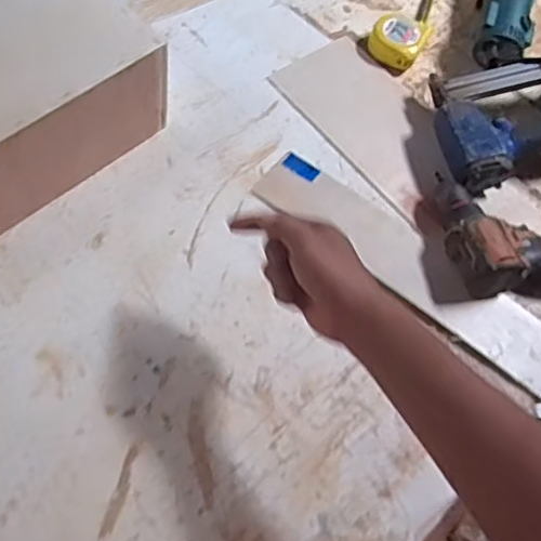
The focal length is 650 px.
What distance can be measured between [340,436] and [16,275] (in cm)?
36.9

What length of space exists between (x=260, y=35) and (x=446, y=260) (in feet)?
1.310

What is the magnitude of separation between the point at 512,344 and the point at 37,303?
0.496 metres

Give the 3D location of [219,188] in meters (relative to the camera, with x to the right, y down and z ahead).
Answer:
(-0.061, -0.097, 0.751)

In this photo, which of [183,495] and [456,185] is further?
[456,185]

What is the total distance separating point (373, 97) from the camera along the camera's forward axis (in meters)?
0.842

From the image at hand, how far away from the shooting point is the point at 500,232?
0.715 metres

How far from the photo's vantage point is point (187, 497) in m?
0.607

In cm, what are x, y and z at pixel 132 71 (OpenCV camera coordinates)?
(-14.7, -21.2, 66.2)

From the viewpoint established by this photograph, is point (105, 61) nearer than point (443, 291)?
Yes

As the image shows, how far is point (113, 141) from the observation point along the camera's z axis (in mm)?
724

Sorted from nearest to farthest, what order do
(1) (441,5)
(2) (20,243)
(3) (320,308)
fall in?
(3) (320,308) < (2) (20,243) < (1) (441,5)

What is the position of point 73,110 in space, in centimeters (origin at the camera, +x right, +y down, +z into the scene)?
(-20.1, -16.3, 63.1)

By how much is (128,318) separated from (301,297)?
21.3 cm

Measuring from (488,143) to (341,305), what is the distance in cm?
35.4

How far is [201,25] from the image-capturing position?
2.831ft

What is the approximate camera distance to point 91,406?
626mm

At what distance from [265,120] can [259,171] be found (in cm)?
7.8

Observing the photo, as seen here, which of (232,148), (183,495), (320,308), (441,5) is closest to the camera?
(320,308)

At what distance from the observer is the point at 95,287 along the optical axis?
2.222 ft

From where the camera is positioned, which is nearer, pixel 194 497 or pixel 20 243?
pixel 194 497

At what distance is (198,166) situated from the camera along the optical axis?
761mm

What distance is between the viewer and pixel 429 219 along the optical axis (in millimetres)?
764
